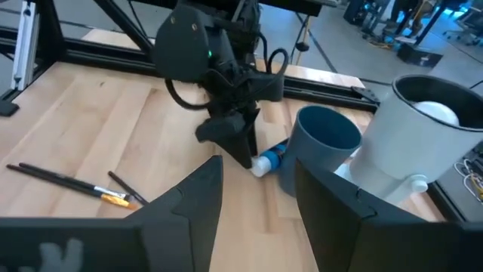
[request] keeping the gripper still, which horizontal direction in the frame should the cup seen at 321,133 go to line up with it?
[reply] left
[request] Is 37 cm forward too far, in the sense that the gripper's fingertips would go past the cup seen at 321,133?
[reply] Yes.
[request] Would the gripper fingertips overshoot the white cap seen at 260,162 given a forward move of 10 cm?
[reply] No.
